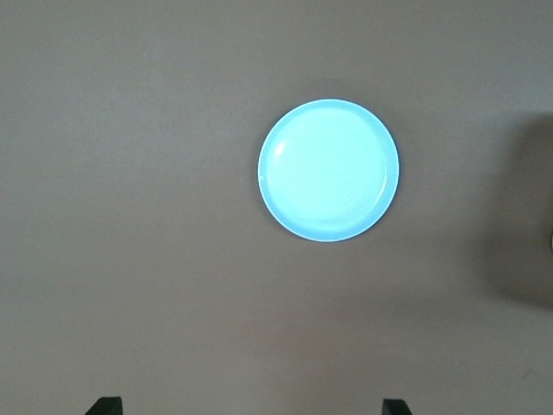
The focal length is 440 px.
Report the depth value at the blue plate. [mm] Leave out the unit. 588
Would you mind estimating how wide the blue plate is in mm? Leave out the unit. 185
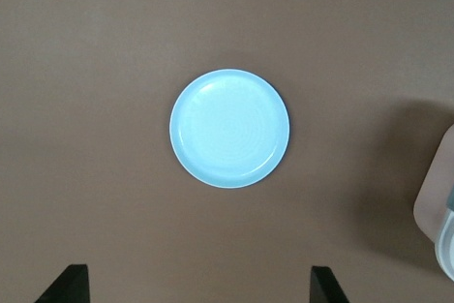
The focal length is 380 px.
Report the depth value at the blue plate. [mm] Leave out the unit. 592
